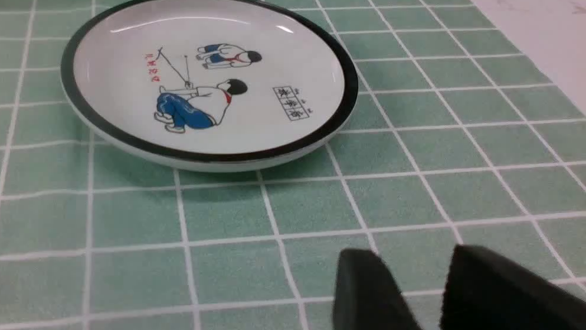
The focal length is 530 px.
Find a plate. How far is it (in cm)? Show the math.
Position in the image: (209, 81)
Edge pixels: (62, 82), (357, 82)
Size in the image = 357 − 62 = 295 px
Physical size ≈ 18.5 cm
Distance = focal length × physical size ÷ size in the image = 530 × 18.5 ÷ 295 = 33.2 cm
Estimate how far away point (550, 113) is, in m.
0.375
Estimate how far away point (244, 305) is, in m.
0.246
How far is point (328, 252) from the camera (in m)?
0.272
